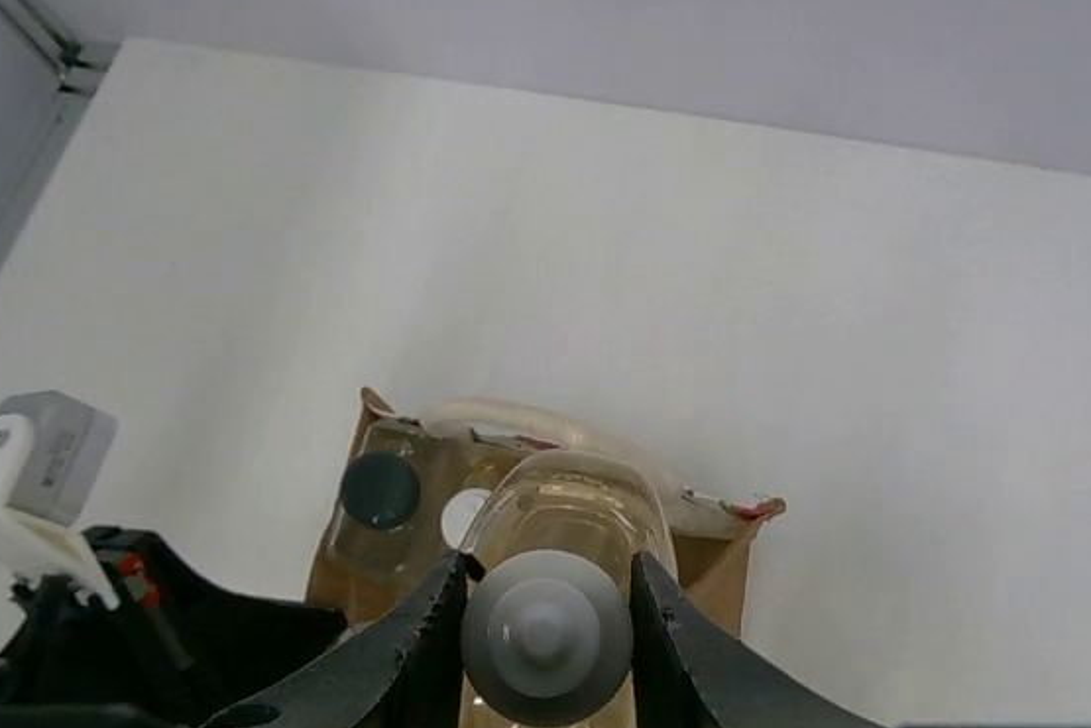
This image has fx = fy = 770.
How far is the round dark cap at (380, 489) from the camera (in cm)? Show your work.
True size ~ 3.7 cm
Edge pixels: (341, 489), (419, 489)
Apparent size = 419 - 341 = 78 px
Distance from the camera = focal length * true size / apparent size = 770 * 3.7 / 78 = 36.5 cm
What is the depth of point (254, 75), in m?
0.684
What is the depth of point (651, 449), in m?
0.531
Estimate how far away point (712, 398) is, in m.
0.537
